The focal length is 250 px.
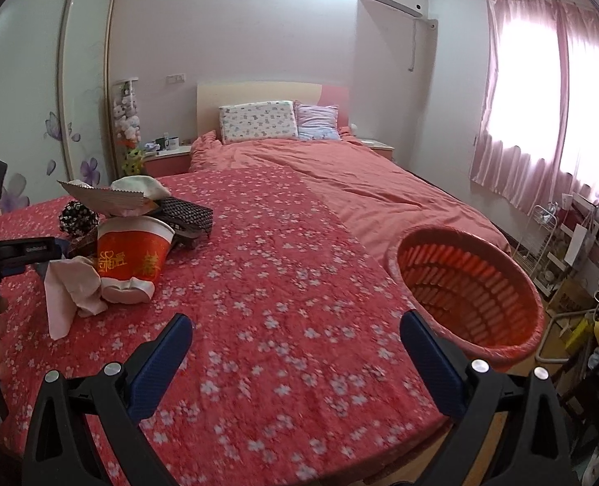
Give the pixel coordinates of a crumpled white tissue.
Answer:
(72,291)

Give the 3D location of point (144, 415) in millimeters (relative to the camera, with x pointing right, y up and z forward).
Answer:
(-51, -57, 58)

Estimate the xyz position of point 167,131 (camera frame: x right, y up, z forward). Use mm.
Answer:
(-1219, 1031, 1960)

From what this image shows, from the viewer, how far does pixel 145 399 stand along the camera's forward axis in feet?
0.202

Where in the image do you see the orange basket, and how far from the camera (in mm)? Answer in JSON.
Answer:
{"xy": [471, 291], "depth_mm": 391}

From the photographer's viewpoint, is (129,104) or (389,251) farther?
(129,104)

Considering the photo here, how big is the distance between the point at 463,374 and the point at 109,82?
272.1cm

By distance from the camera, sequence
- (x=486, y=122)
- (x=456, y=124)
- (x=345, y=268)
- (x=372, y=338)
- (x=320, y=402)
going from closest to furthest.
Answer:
(x=320, y=402), (x=372, y=338), (x=345, y=268), (x=486, y=122), (x=456, y=124)

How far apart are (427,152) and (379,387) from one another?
10.521ft

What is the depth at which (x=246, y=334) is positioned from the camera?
19.9 cm

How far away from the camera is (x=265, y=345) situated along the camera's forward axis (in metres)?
0.192

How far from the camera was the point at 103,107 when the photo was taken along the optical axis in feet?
4.886

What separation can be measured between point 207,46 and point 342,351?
8.243 ft

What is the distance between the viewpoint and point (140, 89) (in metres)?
1.644

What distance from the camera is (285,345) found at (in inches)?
7.64

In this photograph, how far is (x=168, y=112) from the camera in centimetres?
187.0

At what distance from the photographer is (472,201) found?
2.225 metres

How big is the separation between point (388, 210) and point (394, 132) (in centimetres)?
222.3

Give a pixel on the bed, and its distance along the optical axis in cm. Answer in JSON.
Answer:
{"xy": [380, 185], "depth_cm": 130.8}

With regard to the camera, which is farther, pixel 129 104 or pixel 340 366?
pixel 129 104
